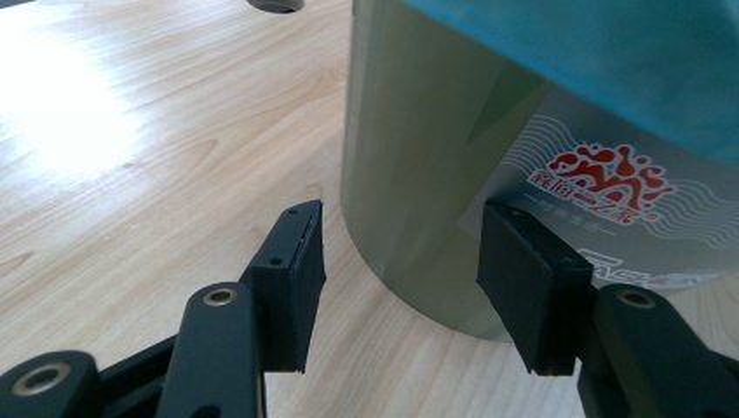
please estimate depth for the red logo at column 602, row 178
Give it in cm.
9.7cm

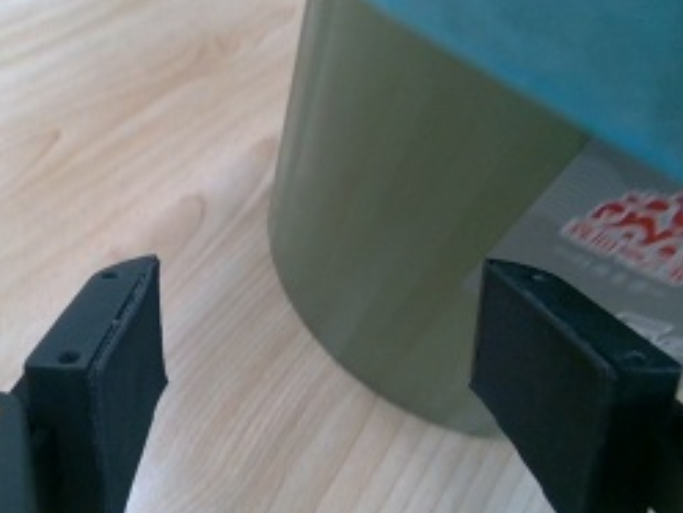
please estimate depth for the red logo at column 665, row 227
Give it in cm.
12.4cm

